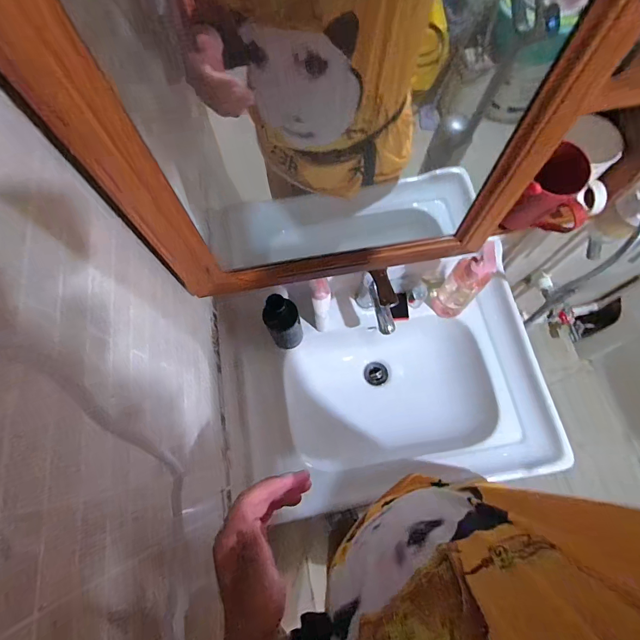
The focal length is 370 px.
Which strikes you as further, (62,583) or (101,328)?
(101,328)

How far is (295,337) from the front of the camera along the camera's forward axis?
77.3cm

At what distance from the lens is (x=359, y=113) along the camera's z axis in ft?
2.231

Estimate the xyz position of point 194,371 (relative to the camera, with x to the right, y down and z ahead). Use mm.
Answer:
(-178, 73, 519)

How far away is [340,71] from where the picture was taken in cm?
60.3

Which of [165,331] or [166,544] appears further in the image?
[165,331]

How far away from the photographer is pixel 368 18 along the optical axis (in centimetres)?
52.4

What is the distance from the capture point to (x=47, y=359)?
0.243 meters

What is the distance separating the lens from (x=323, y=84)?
627 mm

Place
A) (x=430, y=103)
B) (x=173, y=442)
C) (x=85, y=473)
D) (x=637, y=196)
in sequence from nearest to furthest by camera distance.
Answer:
1. (x=85, y=473)
2. (x=173, y=442)
3. (x=637, y=196)
4. (x=430, y=103)

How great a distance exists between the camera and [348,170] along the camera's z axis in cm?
81.0

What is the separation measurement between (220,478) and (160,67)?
2.123 ft

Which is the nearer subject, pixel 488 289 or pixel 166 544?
pixel 166 544

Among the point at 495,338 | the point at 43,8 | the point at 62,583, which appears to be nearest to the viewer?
the point at 43,8

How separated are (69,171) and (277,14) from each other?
1.494 ft

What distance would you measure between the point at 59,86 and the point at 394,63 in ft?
1.838

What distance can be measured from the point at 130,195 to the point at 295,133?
493 millimetres

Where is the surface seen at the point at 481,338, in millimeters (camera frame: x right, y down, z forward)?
(357, 40, 811)

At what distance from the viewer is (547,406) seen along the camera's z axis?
71.3cm

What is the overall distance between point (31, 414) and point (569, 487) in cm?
165.3

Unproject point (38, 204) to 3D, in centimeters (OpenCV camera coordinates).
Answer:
(-19.8, -8.1, 25.9)

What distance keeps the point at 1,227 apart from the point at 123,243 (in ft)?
0.490

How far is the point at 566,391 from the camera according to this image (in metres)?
1.637
